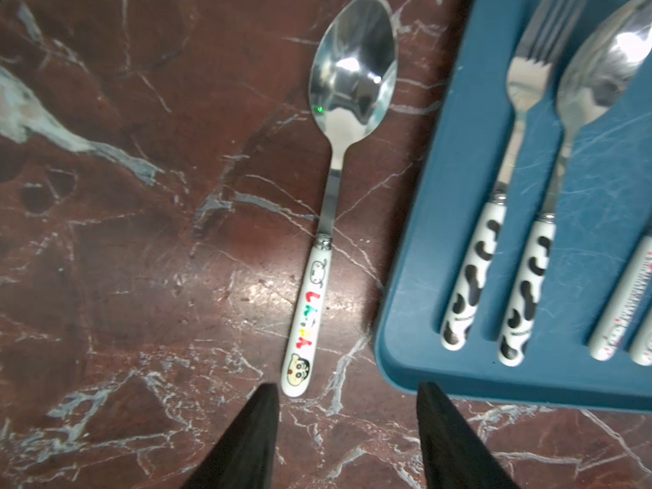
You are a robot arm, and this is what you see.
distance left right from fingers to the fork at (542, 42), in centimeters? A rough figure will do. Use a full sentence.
The arm's lateral step to align the jaws with the fork at (542, 42) is 9 centimeters to the right.

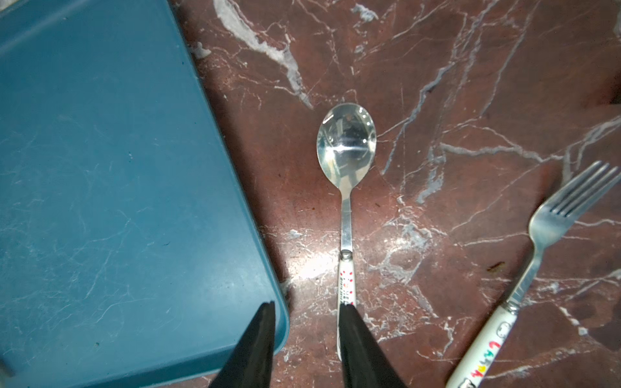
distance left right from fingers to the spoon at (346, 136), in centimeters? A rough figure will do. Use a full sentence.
The arm's lateral step to align the jaws with the spoon at (346, 136) is 2 centimeters to the right.

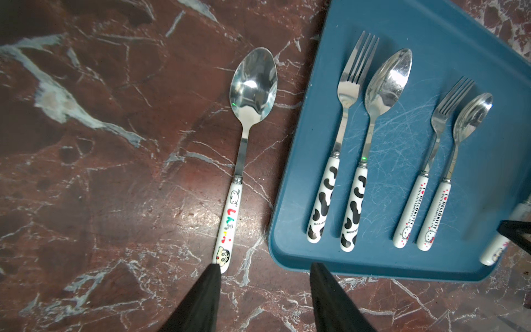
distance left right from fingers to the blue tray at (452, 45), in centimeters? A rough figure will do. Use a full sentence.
The arm's lateral step to align the jaws with the blue tray at (452, 45) is 20 centimeters to the right.

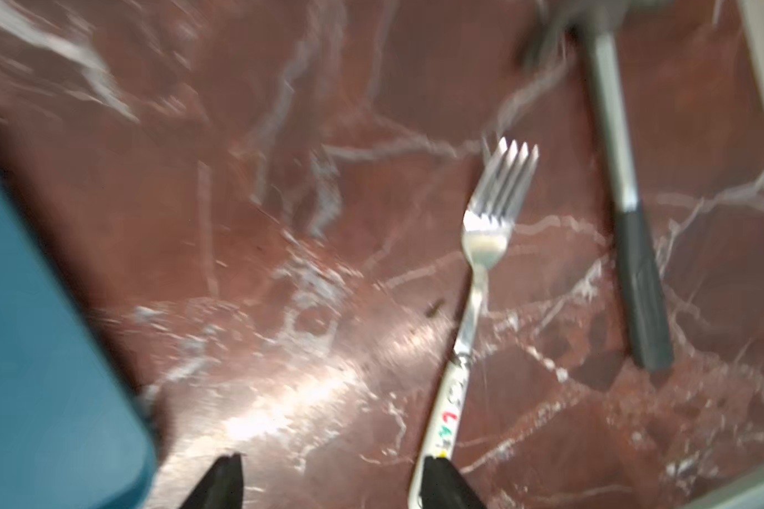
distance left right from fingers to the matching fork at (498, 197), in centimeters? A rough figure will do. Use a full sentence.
The arm's lateral step to align the jaws with the matching fork at (498, 197) is 8 centimeters to the right.

